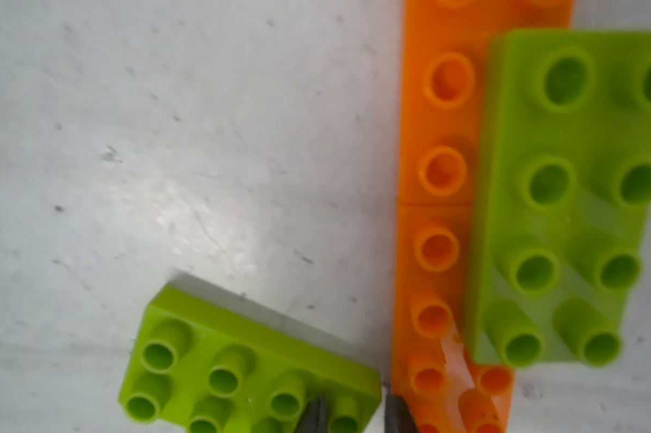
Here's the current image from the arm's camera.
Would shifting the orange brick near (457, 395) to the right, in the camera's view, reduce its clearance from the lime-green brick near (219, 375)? no
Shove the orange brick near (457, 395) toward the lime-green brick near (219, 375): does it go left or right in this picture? left
